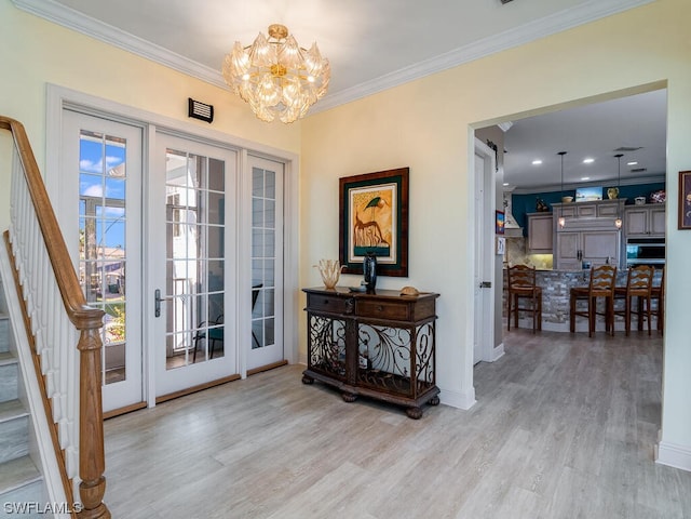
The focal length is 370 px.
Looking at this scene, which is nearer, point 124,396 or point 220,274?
point 124,396

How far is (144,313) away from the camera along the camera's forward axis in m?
3.20

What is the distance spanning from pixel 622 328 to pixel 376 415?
5511mm

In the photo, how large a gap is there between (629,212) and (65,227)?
1042cm

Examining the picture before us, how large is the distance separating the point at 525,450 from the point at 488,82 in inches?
110

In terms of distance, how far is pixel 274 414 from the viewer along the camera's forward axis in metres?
3.05

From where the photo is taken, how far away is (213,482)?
84.4 inches

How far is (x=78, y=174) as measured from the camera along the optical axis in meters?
2.82

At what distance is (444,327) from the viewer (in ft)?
10.9

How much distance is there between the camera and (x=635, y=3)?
2402 mm

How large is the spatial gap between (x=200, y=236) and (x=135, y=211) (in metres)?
0.62

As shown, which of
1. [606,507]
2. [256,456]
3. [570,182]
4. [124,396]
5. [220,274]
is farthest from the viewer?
[570,182]

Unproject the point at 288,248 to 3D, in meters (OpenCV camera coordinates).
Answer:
(-0.67, -0.13, 4.36)

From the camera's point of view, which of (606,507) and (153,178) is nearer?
(606,507)

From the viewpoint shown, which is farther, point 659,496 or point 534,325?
point 534,325

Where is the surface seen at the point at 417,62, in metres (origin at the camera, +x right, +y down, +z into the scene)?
(0.64, -1.76, 3.32)

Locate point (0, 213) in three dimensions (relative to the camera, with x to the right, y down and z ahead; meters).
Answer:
(-2.24, -0.30, 2.41)

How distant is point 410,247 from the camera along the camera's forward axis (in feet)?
11.5

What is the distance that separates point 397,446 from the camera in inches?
101

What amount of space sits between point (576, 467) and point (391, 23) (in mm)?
3270

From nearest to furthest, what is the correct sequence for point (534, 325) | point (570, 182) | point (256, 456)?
point (256, 456)
point (534, 325)
point (570, 182)

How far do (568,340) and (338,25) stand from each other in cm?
539

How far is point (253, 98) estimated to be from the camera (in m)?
2.56
